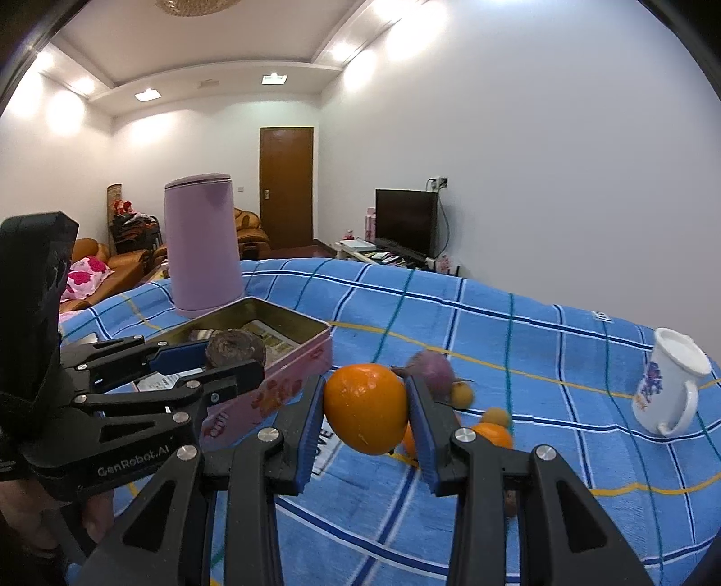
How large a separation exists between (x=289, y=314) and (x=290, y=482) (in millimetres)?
270

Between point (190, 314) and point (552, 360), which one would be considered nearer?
point (552, 360)

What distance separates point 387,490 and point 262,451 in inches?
5.23

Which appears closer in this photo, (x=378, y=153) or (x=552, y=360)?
(x=552, y=360)

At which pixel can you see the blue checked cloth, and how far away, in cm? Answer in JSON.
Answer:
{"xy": [517, 342], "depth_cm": 31.0}

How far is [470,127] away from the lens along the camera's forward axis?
133.6 centimetres

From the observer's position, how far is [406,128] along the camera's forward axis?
1882mm

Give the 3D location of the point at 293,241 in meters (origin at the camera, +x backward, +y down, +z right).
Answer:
(-4.356, -1.129, -1.168)

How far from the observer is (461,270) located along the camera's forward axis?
5.547ft

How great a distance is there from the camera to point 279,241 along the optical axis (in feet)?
13.953

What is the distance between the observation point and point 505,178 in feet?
4.049

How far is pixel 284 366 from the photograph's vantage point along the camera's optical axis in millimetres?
232

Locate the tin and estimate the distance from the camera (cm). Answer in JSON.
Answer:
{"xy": [288, 360], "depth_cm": 23.5}

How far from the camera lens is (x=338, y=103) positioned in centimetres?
295.8

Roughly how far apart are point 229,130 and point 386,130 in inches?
109.31

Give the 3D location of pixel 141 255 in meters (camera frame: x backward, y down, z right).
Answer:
(-2.463, -0.653, -2.660)

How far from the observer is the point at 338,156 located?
10.485ft

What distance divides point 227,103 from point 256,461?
4.885m
